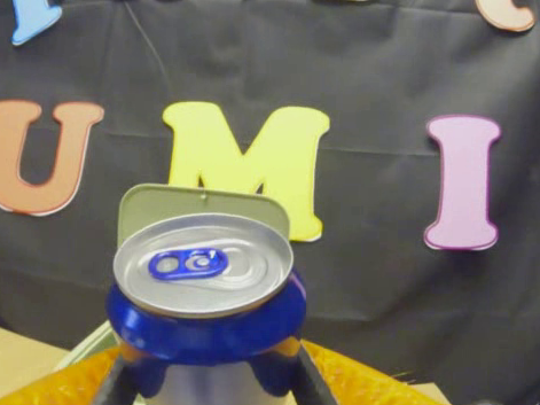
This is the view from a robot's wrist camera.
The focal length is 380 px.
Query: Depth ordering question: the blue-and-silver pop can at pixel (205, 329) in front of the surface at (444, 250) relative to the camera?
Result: yep
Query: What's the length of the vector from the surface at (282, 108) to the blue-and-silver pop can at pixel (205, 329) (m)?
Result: Around 0.69 meters.
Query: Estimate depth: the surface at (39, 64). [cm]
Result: 71 centimeters.
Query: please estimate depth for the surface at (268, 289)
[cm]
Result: The surface at (268, 289) sits about 10 centimeters away.
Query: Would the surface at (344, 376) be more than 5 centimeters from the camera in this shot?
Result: yep
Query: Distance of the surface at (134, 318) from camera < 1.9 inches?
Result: nope
